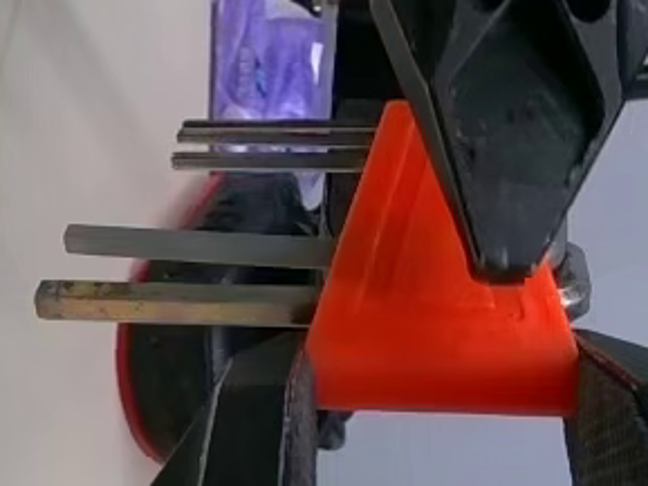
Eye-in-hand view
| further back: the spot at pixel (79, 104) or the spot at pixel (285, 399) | spot at pixel (79, 104) |
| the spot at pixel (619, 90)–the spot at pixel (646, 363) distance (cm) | 2.6 |
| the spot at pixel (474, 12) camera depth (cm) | 8.5 |
